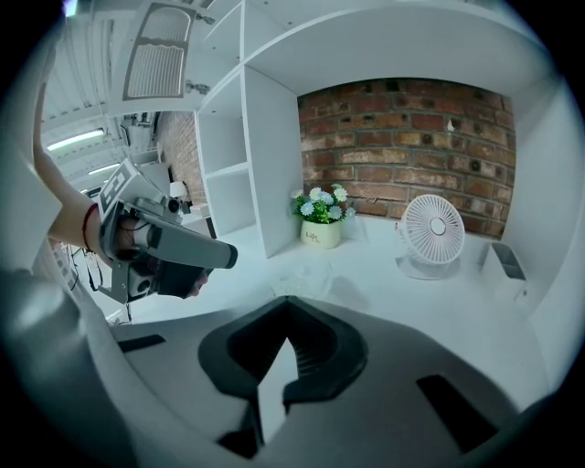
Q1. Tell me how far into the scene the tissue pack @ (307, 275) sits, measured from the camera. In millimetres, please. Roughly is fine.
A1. 316 mm

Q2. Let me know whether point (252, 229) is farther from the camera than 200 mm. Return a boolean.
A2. true

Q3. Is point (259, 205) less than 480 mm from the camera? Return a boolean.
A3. true

